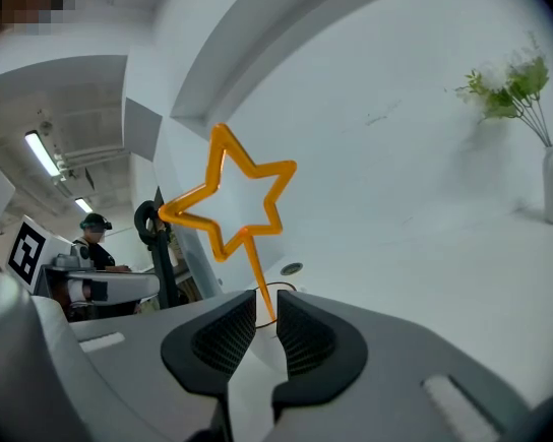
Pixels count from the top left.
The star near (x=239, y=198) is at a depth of 0.603 m.
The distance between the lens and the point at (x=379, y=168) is 0.297 m.
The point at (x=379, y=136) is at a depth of 0.274 m.
